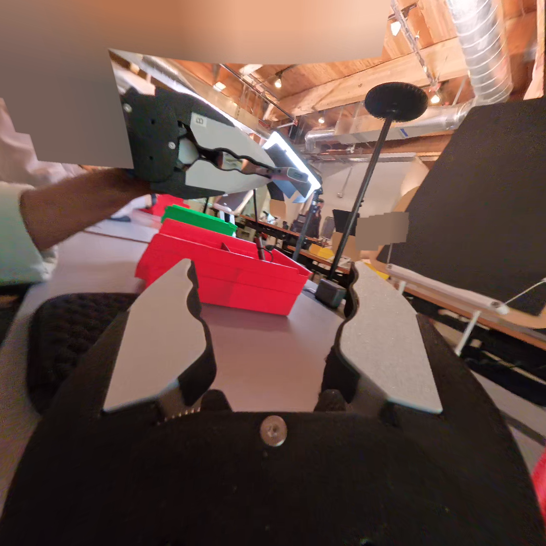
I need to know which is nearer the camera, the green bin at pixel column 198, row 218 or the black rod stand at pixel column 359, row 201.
green bin
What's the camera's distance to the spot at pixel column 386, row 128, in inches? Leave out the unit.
62.3
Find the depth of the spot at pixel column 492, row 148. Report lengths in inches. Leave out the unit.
19.4
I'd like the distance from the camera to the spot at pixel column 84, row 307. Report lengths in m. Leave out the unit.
0.246
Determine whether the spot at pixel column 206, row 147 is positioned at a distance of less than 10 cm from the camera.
no
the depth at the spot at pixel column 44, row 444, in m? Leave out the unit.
0.051
